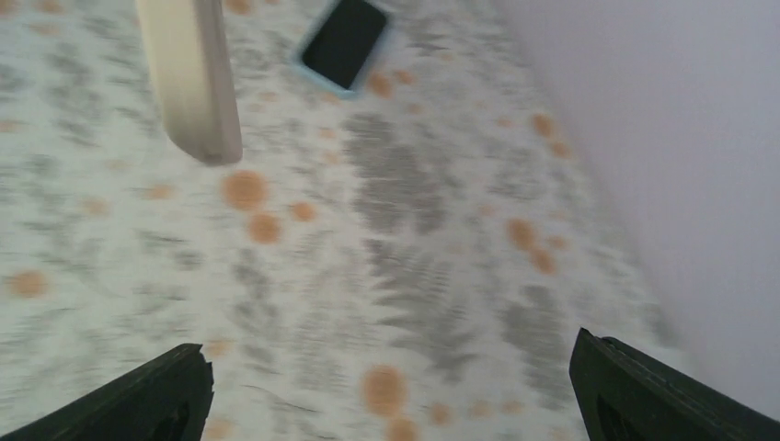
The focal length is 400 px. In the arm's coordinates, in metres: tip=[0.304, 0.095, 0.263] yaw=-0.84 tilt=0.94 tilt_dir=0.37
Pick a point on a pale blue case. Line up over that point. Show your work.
Pale blue case: pixel (345, 94)
Going straight down, the gripper lands at: (260, 385)
Offset right in the image ~ 0.047 m
Offset up in the image ~ 0.294 m
Image right, in the arm's axes = (cos(yaw), sin(yaw)) = (cos(-0.84), sin(-0.84)) = (0.667, -0.745)
Image up, in the arm's axes = (-sin(yaw), cos(yaw)) = (0.745, 0.667)
Move = offset right * image right + offset up * image up = 0.047 * (0.667, -0.745) + 0.294 * (0.745, 0.667) = (0.250, 0.161) m
Target = tip + move = (0.304, 0.095) + (0.250, 0.161) = (0.554, 0.256) m
Length of the move = sqrt(0.250**2 + 0.161**2) = 0.297 m
Already lined up (within 0.02 m)? 0.297 >= 0.02, so no
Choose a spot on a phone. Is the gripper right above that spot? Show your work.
Phone: pixel (334, 59)
Going straight down, the gripper lands at: (260, 385)
Offset right in the image ~ 0.030 m
Offset up in the image ~ 0.332 m
Image right, in the arm's axes = (cos(yaw), sin(yaw)) = (cos(-0.84), sin(-0.84)) = (0.667, -0.745)
Image up, in the arm's axes = (-sin(yaw), cos(yaw)) = (0.745, 0.667)
Move = offset right * image right + offset up * image up = 0.030 * (0.667, -0.745) + 0.332 * (0.745, 0.667) = (0.267, 0.199) m
Target = tip + move = (0.304, 0.095) + (0.267, 0.199) = (0.571, 0.294) m
Length of the move = sqrt(0.267**2 + 0.199**2) = 0.333 m
Lined up (within 0.02 m)? 0.333 >= 0.02, so no
